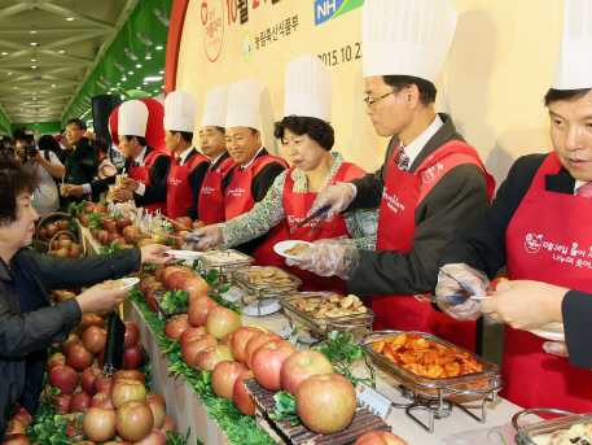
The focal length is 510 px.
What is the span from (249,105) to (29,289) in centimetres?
261

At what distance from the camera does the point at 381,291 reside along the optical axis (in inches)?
79.8

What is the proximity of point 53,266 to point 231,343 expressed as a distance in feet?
3.80

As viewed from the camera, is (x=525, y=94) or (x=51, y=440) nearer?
(x=51, y=440)

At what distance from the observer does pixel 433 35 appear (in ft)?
7.68

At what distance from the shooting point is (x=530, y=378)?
1744mm

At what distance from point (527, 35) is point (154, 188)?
163 inches

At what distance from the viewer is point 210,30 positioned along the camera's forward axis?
21.7ft

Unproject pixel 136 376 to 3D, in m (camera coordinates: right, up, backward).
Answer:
(-0.70, -0.67, -2.21)

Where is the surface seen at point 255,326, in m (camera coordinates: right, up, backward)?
(-0.14, -0.36, -1.77)

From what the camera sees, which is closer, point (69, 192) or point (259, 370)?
point (259, 370)

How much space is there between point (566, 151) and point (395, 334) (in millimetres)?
727

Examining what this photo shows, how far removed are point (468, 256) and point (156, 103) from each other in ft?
21.8

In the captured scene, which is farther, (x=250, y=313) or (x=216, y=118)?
(x=216, y=118)

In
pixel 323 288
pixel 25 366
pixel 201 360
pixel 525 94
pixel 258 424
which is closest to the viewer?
pixel 258 424

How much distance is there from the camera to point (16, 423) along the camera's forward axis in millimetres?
2065

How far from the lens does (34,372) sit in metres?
2.18

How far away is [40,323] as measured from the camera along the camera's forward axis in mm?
1763

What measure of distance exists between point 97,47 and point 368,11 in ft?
59.5

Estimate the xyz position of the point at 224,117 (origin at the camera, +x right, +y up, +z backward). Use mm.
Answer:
(-696, 1020, -4965)

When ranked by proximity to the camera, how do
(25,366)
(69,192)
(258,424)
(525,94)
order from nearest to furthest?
(258,424), (25,366), (525,94), (69,192)

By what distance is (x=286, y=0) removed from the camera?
15.1ft

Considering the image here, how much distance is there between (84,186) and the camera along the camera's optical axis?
7.19 metres
